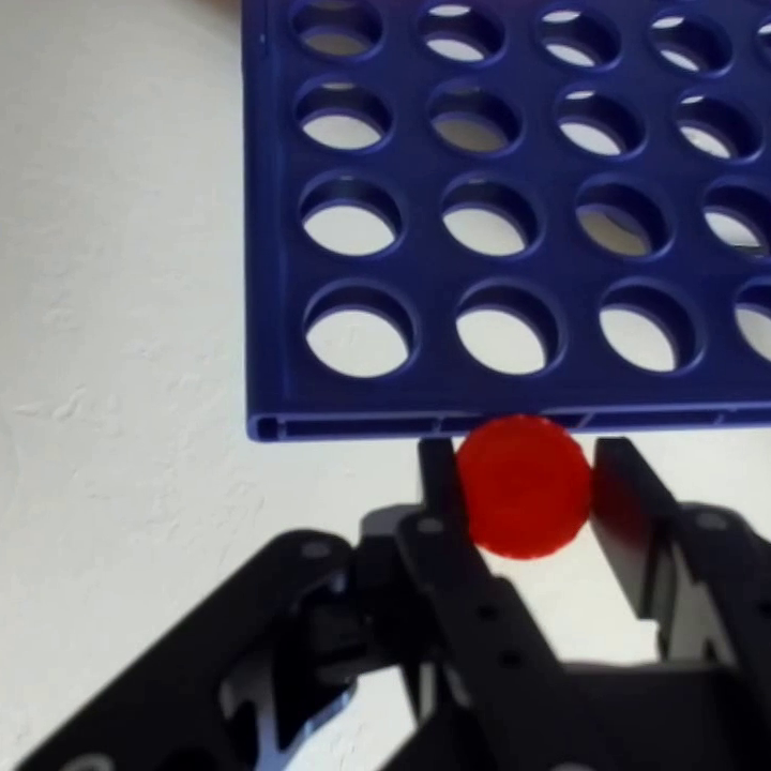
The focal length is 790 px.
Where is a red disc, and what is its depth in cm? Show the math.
Location: (524, 464)
Edge pixels: (514, 415), (540, 556)
Size in pixels = √((540 − 514)² + (556 − 415)²) = 143 px
True size ≈ 2.9 cm
Depth = focal length × true size ÷ size in pixels = 790 × 2.9 ÷ 143 = 16.0 cm
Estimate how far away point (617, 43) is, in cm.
22.8
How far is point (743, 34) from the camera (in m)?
0.236
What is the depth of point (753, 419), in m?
0.190
